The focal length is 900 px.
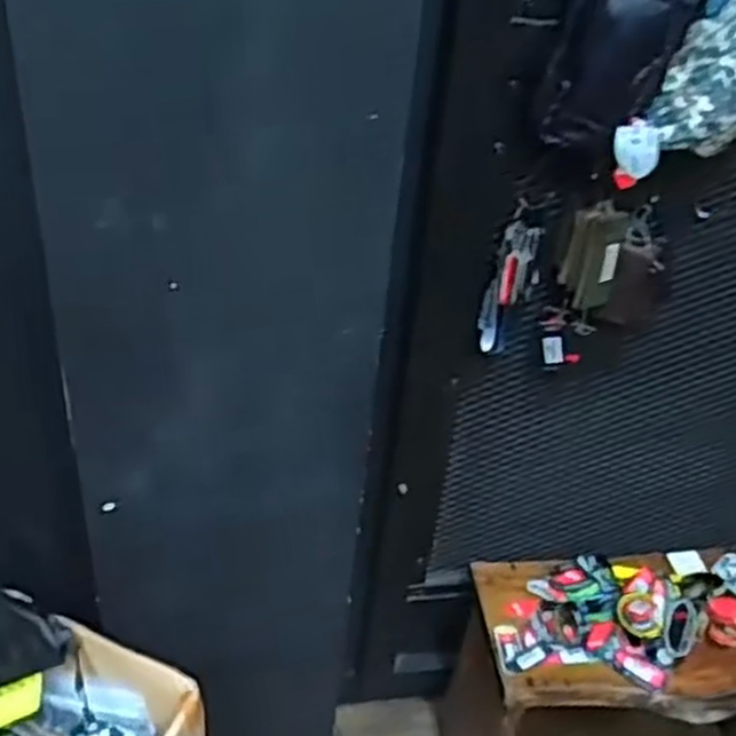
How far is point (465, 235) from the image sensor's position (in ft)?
3.766

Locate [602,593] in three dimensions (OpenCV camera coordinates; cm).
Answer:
(38.4, 36.9, 145.5)

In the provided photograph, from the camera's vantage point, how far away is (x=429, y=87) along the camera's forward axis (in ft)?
3.403

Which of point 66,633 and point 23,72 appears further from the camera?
point 66,633

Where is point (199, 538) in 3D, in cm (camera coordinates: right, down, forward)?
(-21.0, 21.3, 112.0)

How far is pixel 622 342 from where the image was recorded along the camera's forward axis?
1347mm

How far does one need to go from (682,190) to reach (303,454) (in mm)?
601

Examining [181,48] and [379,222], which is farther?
[379,222]

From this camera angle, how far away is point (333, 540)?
1161mm

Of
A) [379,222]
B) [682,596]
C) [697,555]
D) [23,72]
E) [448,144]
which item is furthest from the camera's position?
[697,555]

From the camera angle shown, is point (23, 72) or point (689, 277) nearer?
point (23, 72)

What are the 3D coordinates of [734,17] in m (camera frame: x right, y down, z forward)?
(0.381, -0.364, 0.949)

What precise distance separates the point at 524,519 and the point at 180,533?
67.6 cm

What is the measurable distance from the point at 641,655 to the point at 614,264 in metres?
0.615

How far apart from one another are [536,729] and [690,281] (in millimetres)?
961

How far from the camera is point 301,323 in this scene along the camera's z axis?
93.1cm

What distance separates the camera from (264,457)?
1.055 metres

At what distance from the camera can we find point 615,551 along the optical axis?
1.605 m

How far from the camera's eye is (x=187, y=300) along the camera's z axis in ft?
2.962

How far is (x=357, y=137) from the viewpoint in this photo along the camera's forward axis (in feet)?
2.769

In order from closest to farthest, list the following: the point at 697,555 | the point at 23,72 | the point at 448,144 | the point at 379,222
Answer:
the point at 23,72, the point at 379,222, the point at 448,144, the point at 697,555

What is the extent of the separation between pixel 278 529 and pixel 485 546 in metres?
0.558

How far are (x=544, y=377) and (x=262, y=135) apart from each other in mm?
675
